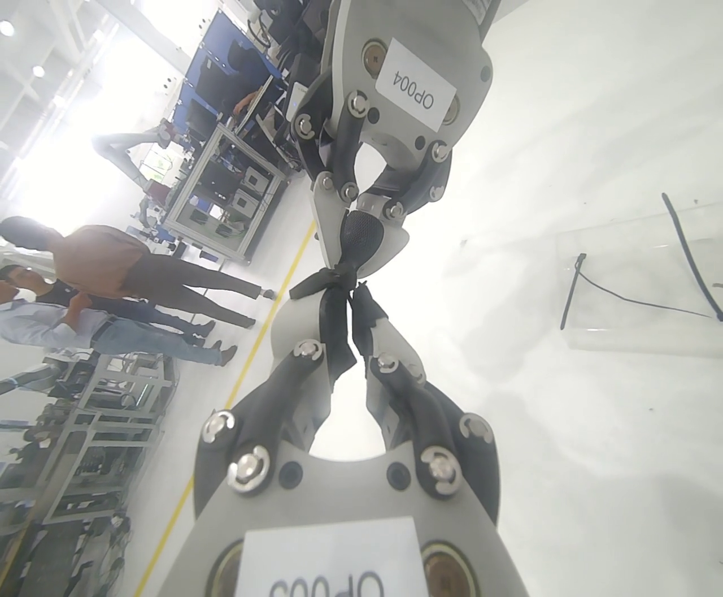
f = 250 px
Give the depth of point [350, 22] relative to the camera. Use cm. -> 9 centimetres.
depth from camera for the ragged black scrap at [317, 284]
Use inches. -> 5 inches.
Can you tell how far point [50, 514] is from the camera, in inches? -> 94 inches.
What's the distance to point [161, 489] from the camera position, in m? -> 2.34 metres.
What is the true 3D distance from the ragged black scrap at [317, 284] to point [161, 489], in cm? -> 332 centimetres.
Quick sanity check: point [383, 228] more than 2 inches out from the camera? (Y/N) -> Y.
